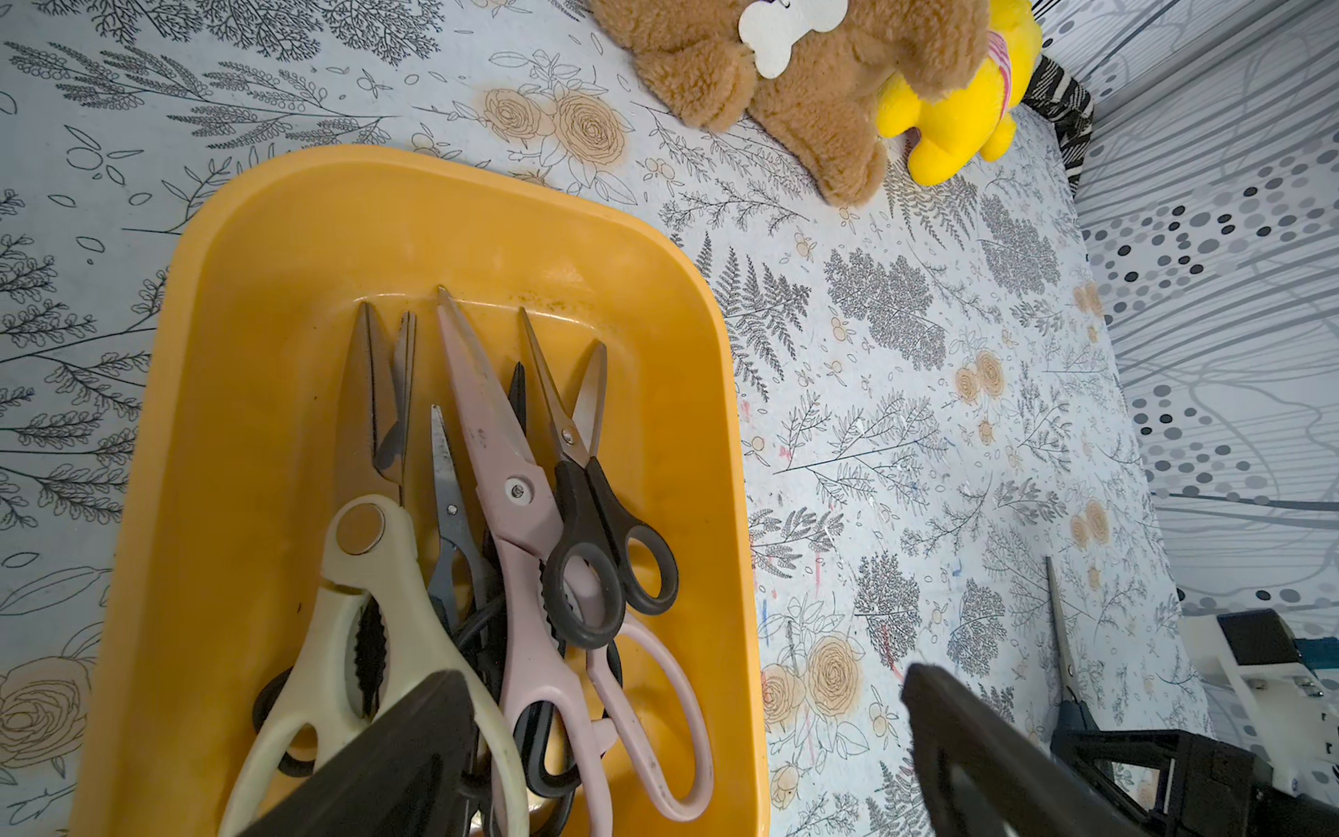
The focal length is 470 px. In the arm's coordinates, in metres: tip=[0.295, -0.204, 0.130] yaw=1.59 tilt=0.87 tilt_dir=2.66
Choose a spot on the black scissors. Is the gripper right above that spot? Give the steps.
Black scissors: pixel (602, 527)
Where the gripper would land: (569, 638)
Gap right in the picture: about 0.016 m
Gap up in the picture: about 0.035 m
Picture right, in the arm's axes = (cos(yaw), sin(yaw)) = (cos(1.59), sin(1.59)) = (-0.019, 1.000)
Picture up, in the arm's axes = (-sin(yaw), cos(yaw)) = (-1.000, -0.019)
Move = gap right * picture right + gap up * picture up = 0.016 * (-0.019, 1.000) + 0.035 * (-1.000, -0.019) = (-0.035, 0.015) m
Goal = tip + move = (0.295, -0.204) + (-0.035, 0.015) = (0.260, -0.189) m
Length of the move = sqrt((-0.035)^2 + 0.015^2) = 0.038 m
Lined up (within 0.02 m)? 0.038 >= 0.02, so no
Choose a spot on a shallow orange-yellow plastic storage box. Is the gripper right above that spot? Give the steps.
Shallow orange-yellow plastic storage box: pixel (332, 228)
Where the gripper would land: (569, 638)
Gap right in the picture: about -0.084 m
Gap up in the picture: about 0.120 m
Picture right, in the arm's axes = (cos(yaw), sin(yaw)) = (cos(1.59), sin(1.59)) = (-0.019, 1.000)
Picture up, in the arm's axes = (-sin(yaw), cos(yaw)) = (-1.000, -0.019)
Move = gap right * picture right + gap up * picture up = -0.084 * (-0.019, 1.000) + 0.120 * (-1.000, -0.019) = (-0.118, -0.086) m
Goal = tip + move = (0.295, -0.204) + (-0.118, -0.086) = (0.177, -0.290) m
Length of the move = sqrt((-0.118)^2 + (-0.086)^2) = 0.146 m
Lined up (within 0.02 m)? 0.146 >= 0.02, so no
